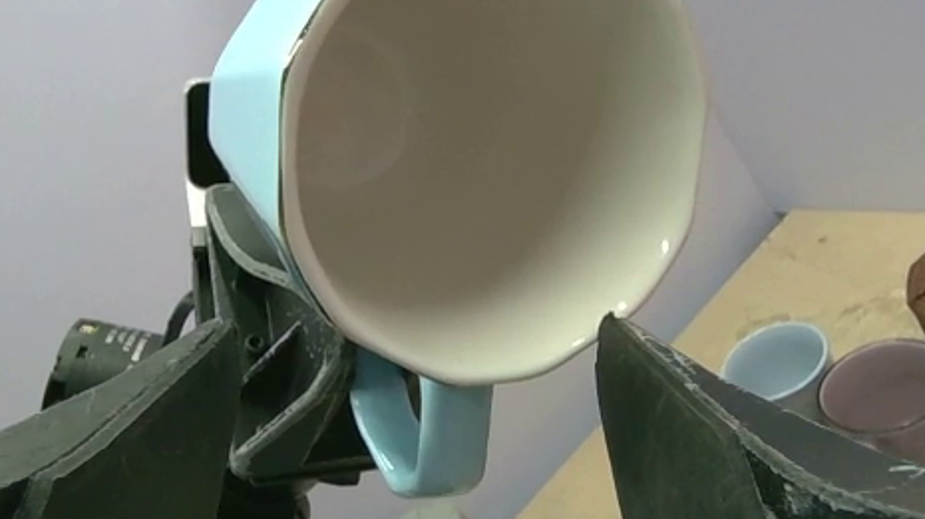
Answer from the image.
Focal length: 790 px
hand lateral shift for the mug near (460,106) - Right: 1.0 cm.
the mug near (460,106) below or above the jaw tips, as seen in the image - Above.
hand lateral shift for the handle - Right: 0.3 cm.
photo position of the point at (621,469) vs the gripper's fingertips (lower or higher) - Lower.
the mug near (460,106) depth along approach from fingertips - 4.7 cm.
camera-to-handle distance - 15.3 cm.
